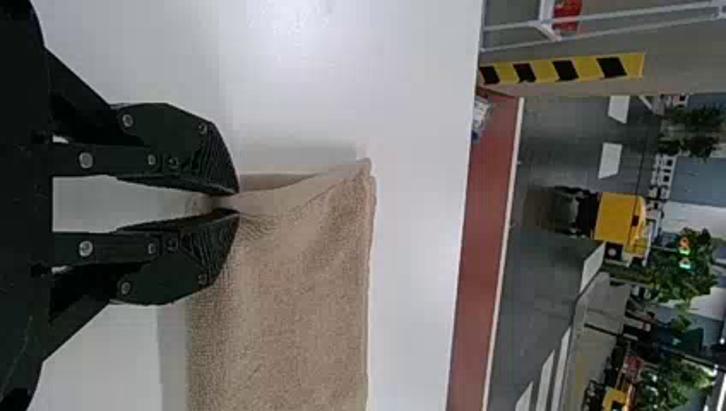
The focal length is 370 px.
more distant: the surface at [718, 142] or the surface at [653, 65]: surface at [718, 142]
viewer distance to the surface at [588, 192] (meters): 4.2
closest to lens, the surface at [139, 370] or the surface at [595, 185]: surface at [139, 370]
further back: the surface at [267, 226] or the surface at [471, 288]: surface at [471, 288]
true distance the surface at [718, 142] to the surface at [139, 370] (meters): 16.0
